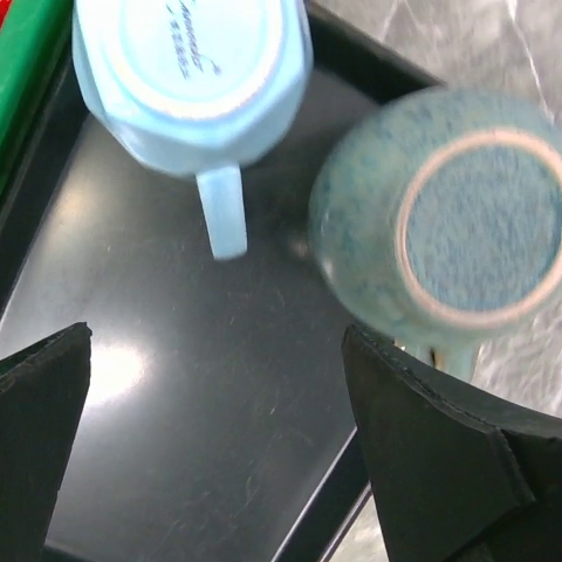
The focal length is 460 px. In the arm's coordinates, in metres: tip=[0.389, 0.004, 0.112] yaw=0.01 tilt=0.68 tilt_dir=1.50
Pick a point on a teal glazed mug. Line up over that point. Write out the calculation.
Teal glazed mug: at (449, 205)
Spot straight below the gripper: (212, 276)
Offset right in the picture: about 0.083 m
Offset up in the picture: about 0.041 m
Picture right, in the arm's axes = (cos(yaw), sin(yaw)) = (cos(0.01), sin(0.01)) = (1.000, 0.010)
Picture up, in the arm's axes = (-sin(yaw), cos(yaw)) = (-0.010, 1.000)
Move = offset right * picture right + offset up * picture up = 0.083 * (1.000, 0.010) + 0.041 * (-0.010, 1.000) = (0.083, 0.042) m
Goal = tip + move = (0.389, 0.004) + (0.083, 0.042) = (0.472, 0.046) m
Distance to move = sqrt(0.083^2 + 0.042^2) = 0.093 m
Lined up already (within 0.02 m)? 0.093 >= 0.02, so no
